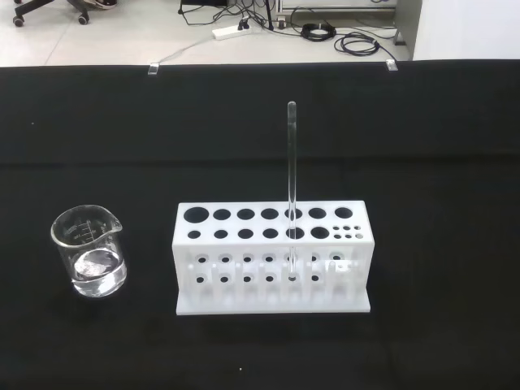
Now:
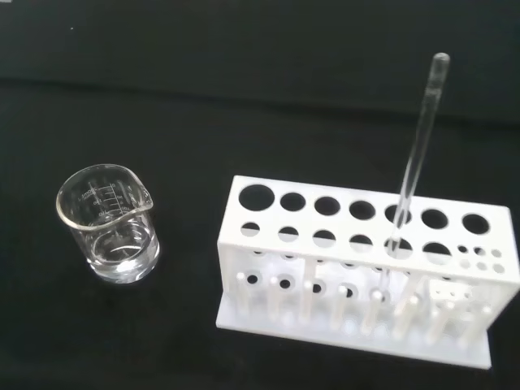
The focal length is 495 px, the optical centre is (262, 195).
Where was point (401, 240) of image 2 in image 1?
[296, 228]
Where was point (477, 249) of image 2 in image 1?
[345, 226]
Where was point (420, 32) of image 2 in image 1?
[305, 102]
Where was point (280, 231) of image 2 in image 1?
[215, 233]
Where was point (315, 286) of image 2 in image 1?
[246, 278]
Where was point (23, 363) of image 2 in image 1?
[30, 361]
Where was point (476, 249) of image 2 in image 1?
[344, 227]
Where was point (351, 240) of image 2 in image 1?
[263, 232]
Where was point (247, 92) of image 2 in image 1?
[180, 155]
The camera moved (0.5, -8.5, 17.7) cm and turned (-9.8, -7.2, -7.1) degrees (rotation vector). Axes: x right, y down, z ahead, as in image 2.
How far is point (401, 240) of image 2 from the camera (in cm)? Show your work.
Same point in image 1: (296, 228)
Lens distortion: small
Without the rotation = (296, 228) rotated by (9.8, 7.2, 7.1) degrees = (360, 151)
Parallax in y = 151 − 240 = -89 px
Pixels from centre = 151 − 195 = -44 px
Depth = (focal length × move down − pixels from centre × move ahead) ÷ parallax = (495 × (-8.5) − (-44) × 17.7) ÷ (-89) = (-4207.5 − (-778.8)) ÷ (-89) = -3428.7 ÷ (-89) = 38.5 cm
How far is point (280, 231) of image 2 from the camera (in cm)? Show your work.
Same point in image 1: (215, 233)
Lens distortion: small
Without the rotation = (215, 233) rotated by (9.8, 7.2, 7.1) degrees = (278, 146)
Parallax in y = 146 − 231 = -85 px
Pixels from centre = 146 − 195 = -49 px
Depth = (focal length × move down − pixels from centre × move ahead) ÷ parallax = (495 × (-8.5) − (-49) × 17.7) ÷ (-85) = (-4207.5 − (-867.3)) ÷ (-85) = -3340.2 ÷ (-85) = 39.3 cm
